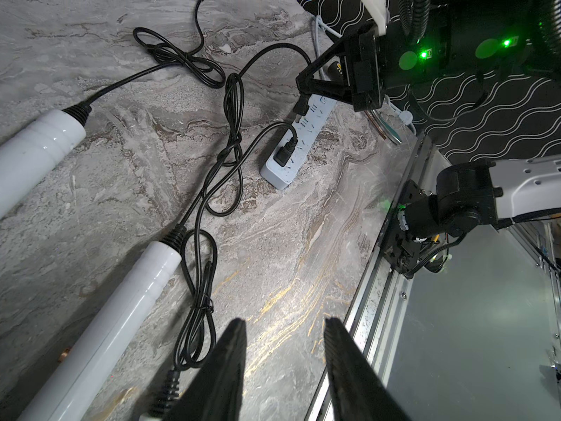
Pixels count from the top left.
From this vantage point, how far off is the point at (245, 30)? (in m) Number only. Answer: 0.423
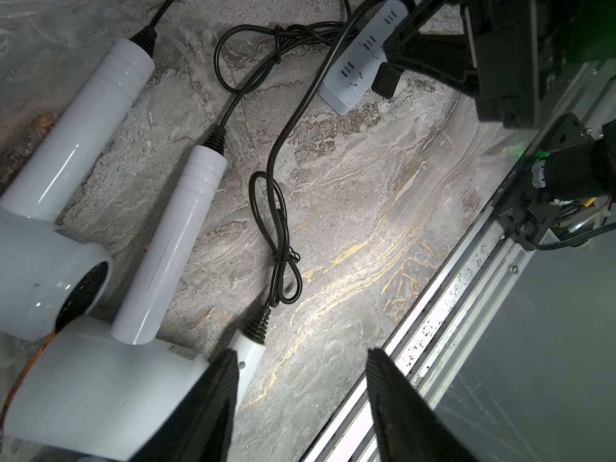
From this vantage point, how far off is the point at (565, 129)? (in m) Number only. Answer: 0.356
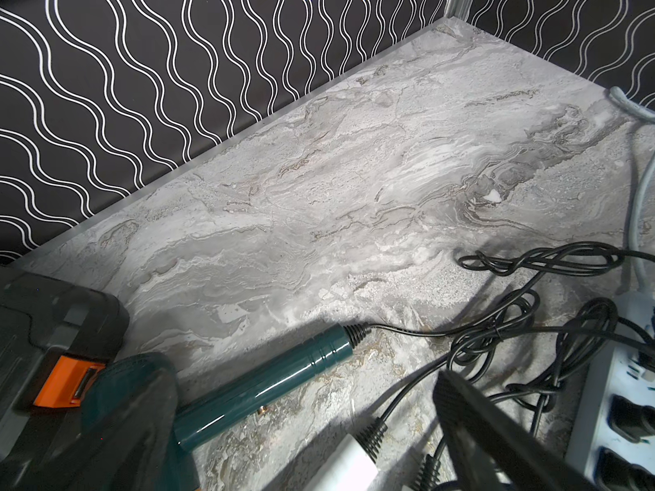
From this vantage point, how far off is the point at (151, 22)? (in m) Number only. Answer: 0.290
